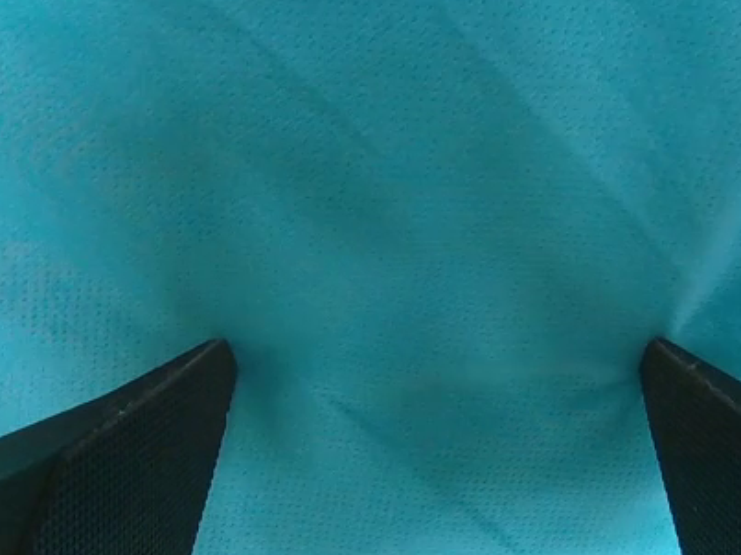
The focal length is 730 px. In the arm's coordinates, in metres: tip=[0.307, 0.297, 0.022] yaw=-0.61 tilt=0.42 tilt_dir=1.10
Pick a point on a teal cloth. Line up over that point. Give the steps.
Teal cloth: at (431, 109)
Spot straight below the gripper: (435, 356)
Offset right in the image ≈ 0.000 m
Offset up in the image ≈ 0.054 m
Image right, in the arm's axes = (cos(yaw), sin(yaw)) = (cos(-0.61), sin(-0.61)) = (0.820, -0.573)
Image up, in the arm's axes = (-sin(yaw), cos(yaw)) = (0.573, 0.820)
Move = offset right × image right + offset up × image up = 0.000 × (0.820, -0.573) + 0.054 × (0.573, 0.820) = (0.031, 0.044) m
Target = tip + move = (0.307, 0.297) + (0.031, 0.044) = (0.338, 0.341) m
Distance to move = √(0.031² + 0.044²) = 0.054 m
Lined up already (within 0.02 m)? 0.054 ≥ 0.02, so no
